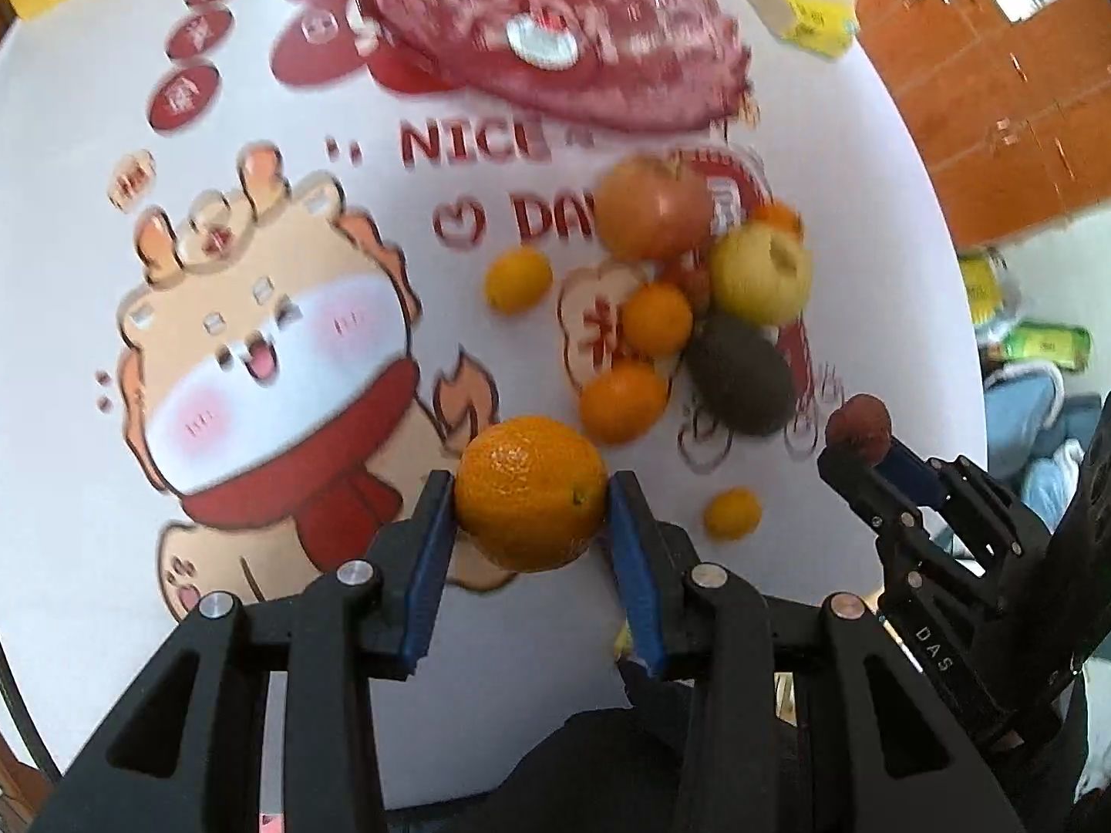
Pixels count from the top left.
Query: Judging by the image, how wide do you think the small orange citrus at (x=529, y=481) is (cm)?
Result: roughly 3.6 centimeters
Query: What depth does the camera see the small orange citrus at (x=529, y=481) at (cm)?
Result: roughly 10.6 centimeters
